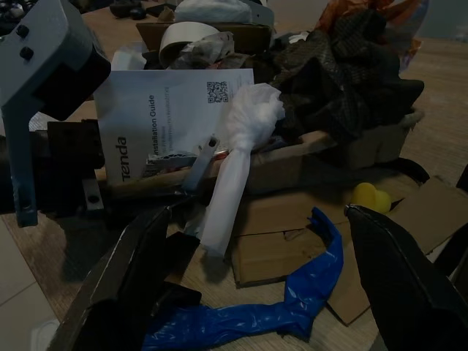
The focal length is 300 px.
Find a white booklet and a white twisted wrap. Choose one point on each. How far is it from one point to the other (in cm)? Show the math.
White booklet: at (161, 123), depth ≈ 22.5 cm
White twisted wrap: at (241, 161), depth ≈ 21.4 cm
Difference across the image ≈ 6.7 cm
Depth difference = 22.5 − 21.4 = 1.1 cm
Distance = √(difference across the image² + depth difference²) = √(6.7² + 1.1²) = 6.8 cm
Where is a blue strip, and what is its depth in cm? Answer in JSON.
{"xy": [277, 308], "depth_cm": 17.8}
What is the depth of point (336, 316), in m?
0.178
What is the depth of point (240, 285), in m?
0.198
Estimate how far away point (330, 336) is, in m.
0.170
